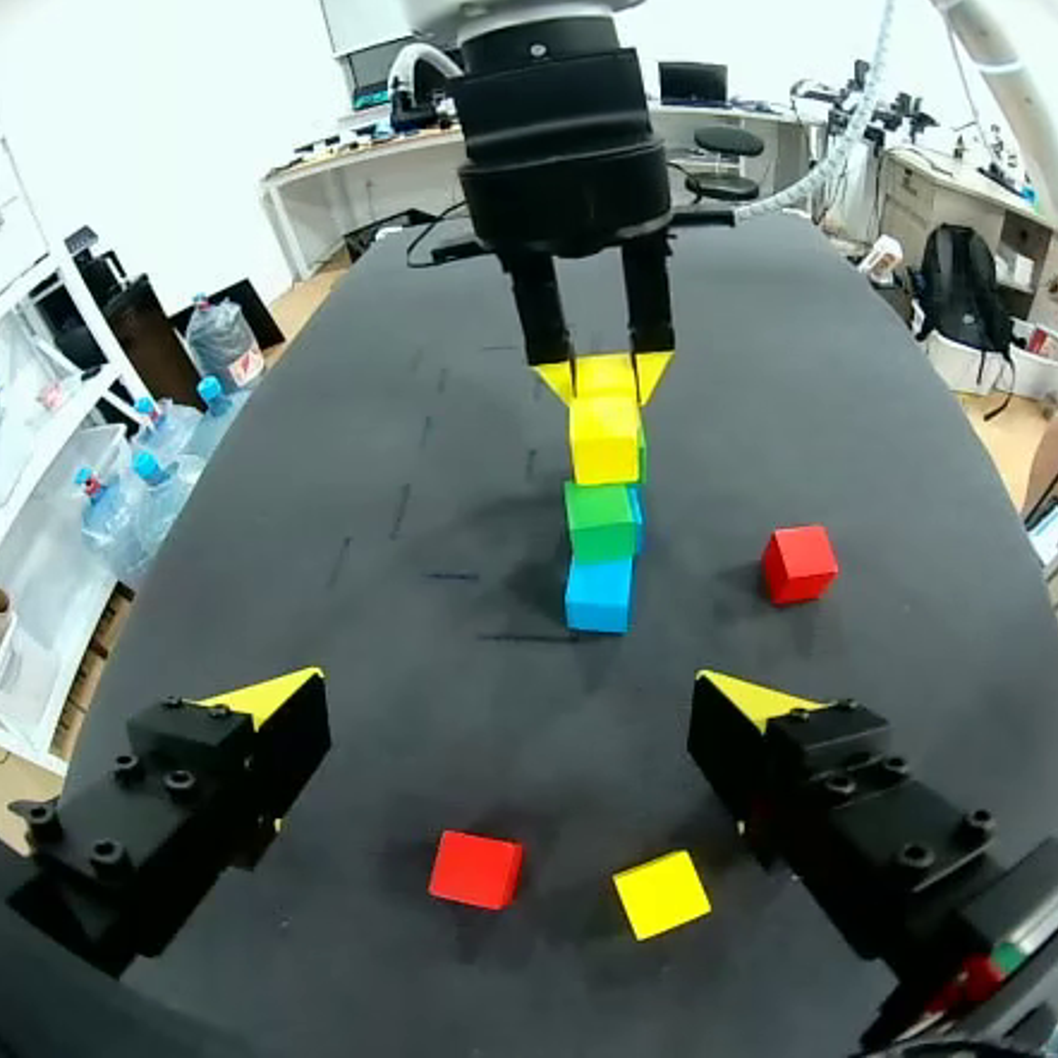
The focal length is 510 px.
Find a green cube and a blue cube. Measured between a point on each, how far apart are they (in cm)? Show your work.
Green cube: pixel (604, 513), depth ≈ 22.7 cm
Blue cube: pixel (597, 602), depth ≈ 23.2 cm
Difference across the image ≈ 4.2 cm
Depth difference = 23.2 − 22.7 = 0.5 cm
Total distance = √(difference across the image² + depth difference²) = √(4.2² + 0.5²) = 4.2 cm
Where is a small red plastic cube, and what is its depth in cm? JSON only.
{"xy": [800, 566], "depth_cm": 22.2}
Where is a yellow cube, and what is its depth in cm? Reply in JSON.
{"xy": [661, 891], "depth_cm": 14.1}
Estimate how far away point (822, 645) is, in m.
0.220
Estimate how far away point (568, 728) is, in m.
0.222
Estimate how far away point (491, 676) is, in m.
0.246
